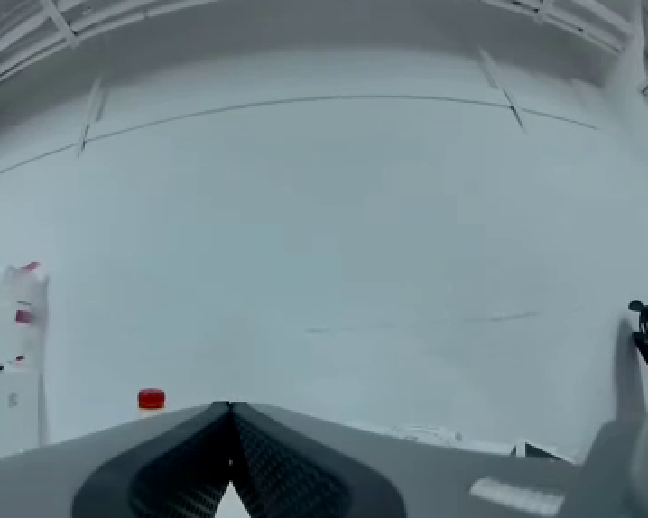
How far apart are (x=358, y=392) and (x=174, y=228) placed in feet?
3.122

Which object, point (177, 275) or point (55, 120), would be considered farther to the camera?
point (55, 120)

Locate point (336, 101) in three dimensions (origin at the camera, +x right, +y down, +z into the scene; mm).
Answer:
(95, -748, 1261)

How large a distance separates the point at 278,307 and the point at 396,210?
0.599 meters

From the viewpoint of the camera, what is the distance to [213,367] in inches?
34.29

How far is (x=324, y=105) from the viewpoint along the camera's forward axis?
1.246m

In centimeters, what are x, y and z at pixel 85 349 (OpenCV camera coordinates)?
(-96.2, 38.2, 79.5)

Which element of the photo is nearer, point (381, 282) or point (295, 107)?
point (381, 282)

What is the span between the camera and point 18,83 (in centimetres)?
118.9

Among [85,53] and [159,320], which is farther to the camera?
[85,53]

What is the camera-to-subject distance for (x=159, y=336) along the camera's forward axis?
868 mm

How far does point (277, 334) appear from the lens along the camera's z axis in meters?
0.935

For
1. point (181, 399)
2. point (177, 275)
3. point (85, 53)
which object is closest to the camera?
point (181, 399)

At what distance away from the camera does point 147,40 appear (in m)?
1.354

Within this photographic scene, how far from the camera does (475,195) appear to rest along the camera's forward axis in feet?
3.930

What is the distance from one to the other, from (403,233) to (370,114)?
0.595m

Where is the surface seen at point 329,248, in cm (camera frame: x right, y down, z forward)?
(2.1, -4.1, 104.6)

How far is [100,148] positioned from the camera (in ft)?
3.492

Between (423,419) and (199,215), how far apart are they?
1158 mm

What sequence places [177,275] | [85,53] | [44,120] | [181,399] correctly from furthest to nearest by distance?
[85,53], [44,120], [177,275], [181,399]

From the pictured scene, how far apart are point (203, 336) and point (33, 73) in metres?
2.845

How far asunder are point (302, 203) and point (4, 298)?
1.349 m

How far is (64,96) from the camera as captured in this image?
45.79 inches
